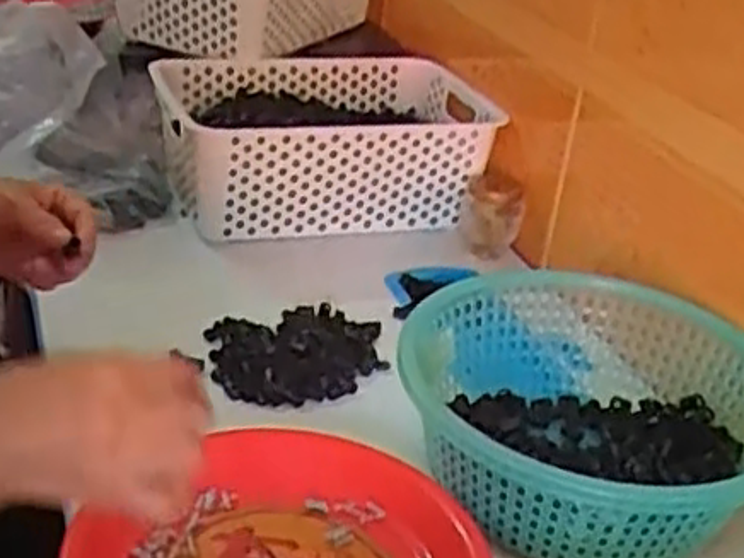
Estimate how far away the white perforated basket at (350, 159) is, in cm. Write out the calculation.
Opposite edges: (163, 119), (509, 119)
Real size ≈ 33.5 cm
Size in the image = 509 − 163 = 346 px
Focal length ≈ 1070 px
Depth = focal length × real size ÷ size in the image = 1070 × 33.5 ÷ 346 = 103.6 cm
